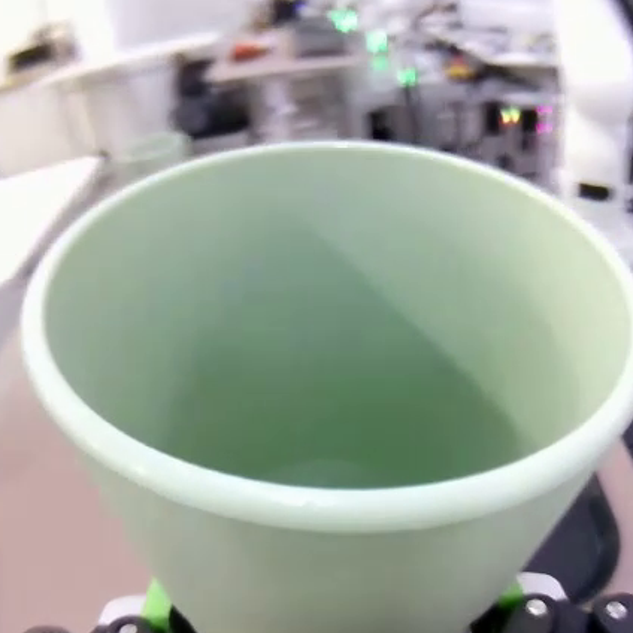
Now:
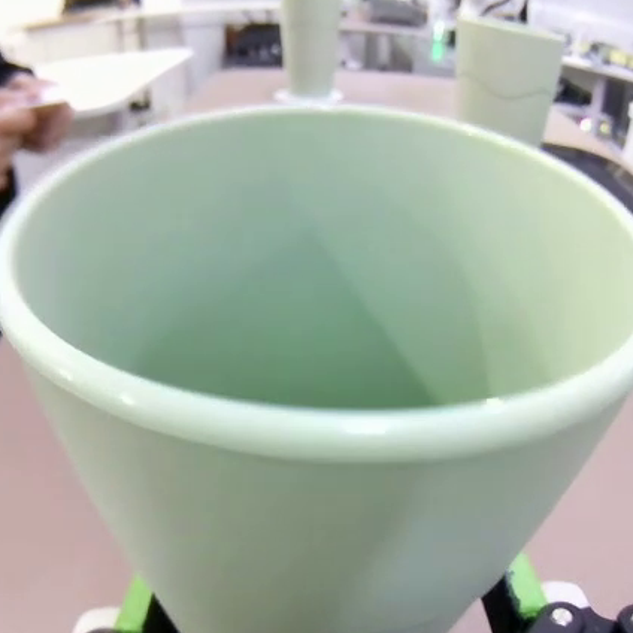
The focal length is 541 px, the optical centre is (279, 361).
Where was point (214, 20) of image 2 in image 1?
[155, 64]
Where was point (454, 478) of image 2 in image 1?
on the gripper
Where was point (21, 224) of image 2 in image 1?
on the gripper
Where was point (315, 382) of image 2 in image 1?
out of view
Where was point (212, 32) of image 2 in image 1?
[157, 76]
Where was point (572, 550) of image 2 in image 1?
out of view
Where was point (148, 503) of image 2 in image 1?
on the gripper
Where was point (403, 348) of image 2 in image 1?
out of view
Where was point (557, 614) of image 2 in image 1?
on the gripper
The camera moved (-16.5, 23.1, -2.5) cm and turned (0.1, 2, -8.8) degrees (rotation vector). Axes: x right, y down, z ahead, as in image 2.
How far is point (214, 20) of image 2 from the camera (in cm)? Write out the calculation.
Same point in image 1: (155, 64)
Lens distortion: too large to triangulate
Depth by eye ≈ 308.8 cm
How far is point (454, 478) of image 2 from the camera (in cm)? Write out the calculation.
Same point in image 1: it moves with the camera, so can't triangulate
Depth by eye ≈ 4.5 cm
